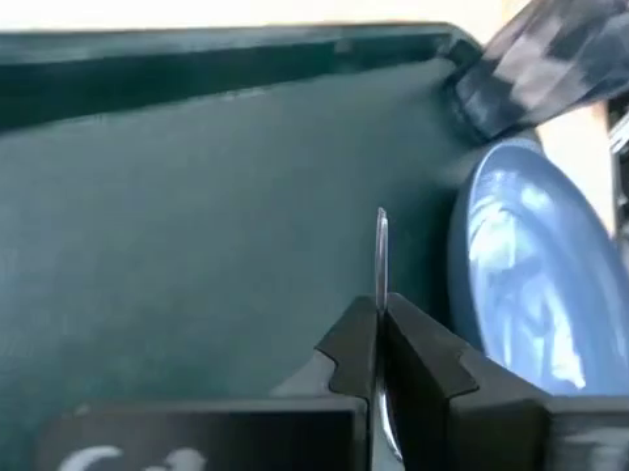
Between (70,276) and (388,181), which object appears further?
(388,181)

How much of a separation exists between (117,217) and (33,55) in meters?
0.056

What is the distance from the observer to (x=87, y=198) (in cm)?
15.2

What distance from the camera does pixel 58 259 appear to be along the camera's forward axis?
14.3 cm

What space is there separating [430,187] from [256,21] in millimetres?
143

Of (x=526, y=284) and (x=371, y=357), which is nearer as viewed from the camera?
(x=371, y=357)

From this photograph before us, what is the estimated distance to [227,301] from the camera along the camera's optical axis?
0.170 metres

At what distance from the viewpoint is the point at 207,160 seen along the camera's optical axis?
0.602 feet

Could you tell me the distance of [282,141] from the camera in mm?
211

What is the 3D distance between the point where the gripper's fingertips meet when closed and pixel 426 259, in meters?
0.146

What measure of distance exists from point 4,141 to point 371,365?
0.144 metres

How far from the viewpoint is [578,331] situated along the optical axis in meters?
0.318

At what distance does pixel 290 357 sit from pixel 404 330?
10.5cm

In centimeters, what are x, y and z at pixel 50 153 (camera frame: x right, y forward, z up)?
(-9.1, 15.1, 2.8)

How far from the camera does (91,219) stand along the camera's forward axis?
151 mm

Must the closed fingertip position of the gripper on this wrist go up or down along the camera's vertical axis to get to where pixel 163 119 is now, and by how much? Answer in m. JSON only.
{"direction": "up", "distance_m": 0.068}

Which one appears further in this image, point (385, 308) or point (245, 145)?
point (245, 145)

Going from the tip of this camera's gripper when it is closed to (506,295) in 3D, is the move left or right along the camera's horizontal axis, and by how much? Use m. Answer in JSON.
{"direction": "right", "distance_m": 0.113}

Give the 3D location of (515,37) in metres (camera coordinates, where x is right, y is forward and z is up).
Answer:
(0.136, 0.279, 0.134)

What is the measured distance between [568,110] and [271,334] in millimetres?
253

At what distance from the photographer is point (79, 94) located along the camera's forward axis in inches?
6.00

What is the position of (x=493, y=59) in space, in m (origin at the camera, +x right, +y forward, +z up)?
(0.128, 0.296, 0.126)

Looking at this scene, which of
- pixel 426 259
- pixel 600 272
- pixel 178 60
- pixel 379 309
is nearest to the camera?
pixel 379 309

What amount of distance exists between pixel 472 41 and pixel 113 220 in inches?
12.41

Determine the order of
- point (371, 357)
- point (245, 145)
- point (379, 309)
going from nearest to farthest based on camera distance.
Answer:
point (371, 357), point (379, 309), point (245, 145)

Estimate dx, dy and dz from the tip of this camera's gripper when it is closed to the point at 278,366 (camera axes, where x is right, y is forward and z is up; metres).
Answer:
(-0.031, 0.064, -0.033)

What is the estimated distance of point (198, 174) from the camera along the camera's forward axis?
0.179m
